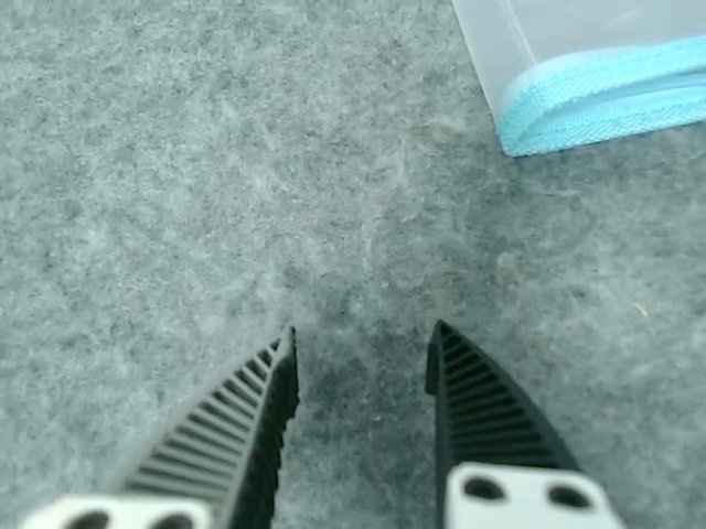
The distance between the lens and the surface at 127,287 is 16.3 cm.
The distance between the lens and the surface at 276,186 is 17.0 cm.
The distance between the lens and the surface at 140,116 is 18.0 cm.
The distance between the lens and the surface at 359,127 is 17.4 cm.
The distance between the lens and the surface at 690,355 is 14.7 cm.
